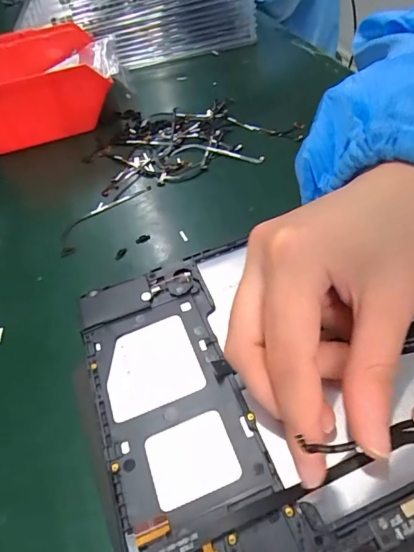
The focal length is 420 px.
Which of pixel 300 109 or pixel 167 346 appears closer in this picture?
pixel 167 346

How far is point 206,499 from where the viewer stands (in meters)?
0.16

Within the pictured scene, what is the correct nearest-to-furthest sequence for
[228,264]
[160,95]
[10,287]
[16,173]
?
[228,264] → [10,287] → [16,173] → [160,95]

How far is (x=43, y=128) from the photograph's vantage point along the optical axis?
0.38 meters

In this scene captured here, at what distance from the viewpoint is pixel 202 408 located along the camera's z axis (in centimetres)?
18.4

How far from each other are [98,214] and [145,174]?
0.178 ft

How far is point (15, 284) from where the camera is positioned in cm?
28.2

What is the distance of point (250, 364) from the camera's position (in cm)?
16.6

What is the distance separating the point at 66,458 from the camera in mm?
204

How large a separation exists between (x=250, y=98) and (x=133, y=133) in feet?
0.76

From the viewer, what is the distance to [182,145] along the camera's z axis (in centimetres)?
35.9

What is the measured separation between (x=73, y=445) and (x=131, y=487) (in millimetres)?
53

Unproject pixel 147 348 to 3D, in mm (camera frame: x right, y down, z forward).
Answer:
(-29, 35, 208)

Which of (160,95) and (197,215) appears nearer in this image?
(197,215)

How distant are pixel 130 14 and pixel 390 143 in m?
0.37

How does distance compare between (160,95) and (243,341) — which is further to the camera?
(160,95)

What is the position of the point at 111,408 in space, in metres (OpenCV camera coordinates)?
(-0.042, 0.057, 0.189)

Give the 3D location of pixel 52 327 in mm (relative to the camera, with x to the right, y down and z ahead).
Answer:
(-92, 30, 253)

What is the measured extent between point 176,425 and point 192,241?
136 millimetres

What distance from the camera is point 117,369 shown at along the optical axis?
20.1cm

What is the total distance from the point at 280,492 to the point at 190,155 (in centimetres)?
26.6

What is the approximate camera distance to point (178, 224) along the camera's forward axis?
0.976ft

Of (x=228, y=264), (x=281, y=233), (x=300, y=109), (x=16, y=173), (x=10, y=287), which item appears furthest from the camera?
(x=300, y=109)
